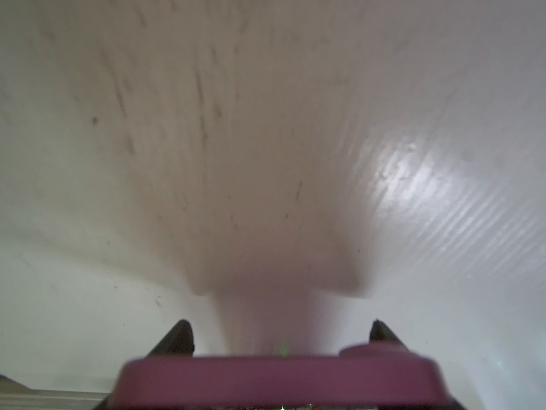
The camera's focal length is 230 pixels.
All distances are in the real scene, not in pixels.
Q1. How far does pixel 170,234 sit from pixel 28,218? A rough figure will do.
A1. 5 centimeters

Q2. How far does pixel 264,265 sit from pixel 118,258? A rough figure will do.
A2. 6 centimeters

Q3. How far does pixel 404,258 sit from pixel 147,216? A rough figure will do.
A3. 9 centimeters

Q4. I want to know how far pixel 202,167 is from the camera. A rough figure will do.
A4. 7 centimeters

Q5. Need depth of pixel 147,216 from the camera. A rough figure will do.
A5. 8 centimeters

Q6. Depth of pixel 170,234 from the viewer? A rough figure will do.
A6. 8 centimeters

